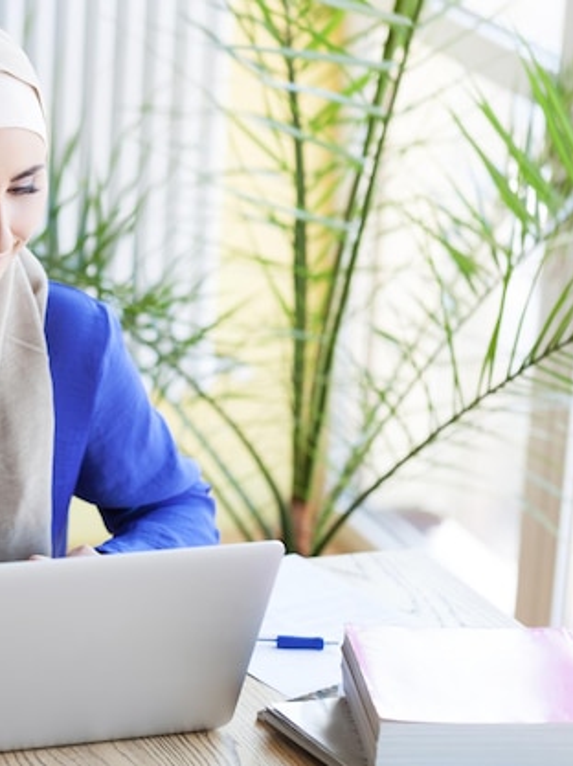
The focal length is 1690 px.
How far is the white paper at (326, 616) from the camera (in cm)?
178.6
